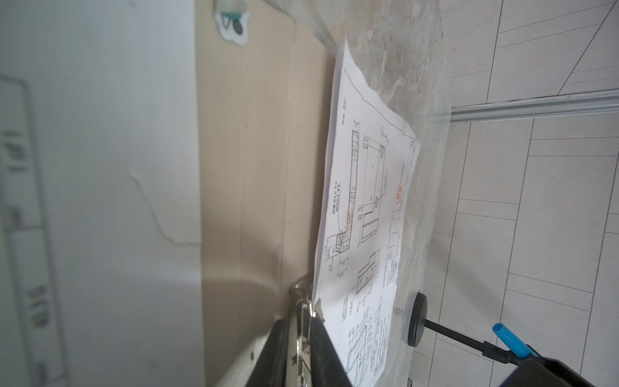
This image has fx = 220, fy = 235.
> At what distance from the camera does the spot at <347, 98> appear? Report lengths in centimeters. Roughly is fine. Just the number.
12
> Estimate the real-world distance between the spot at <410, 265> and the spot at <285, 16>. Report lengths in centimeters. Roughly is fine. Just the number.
41
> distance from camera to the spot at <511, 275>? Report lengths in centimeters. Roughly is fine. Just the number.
55
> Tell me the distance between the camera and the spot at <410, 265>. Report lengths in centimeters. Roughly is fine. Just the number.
39
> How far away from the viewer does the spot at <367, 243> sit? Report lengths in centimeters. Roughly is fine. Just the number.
18
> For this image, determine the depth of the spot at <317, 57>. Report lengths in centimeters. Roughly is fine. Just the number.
10
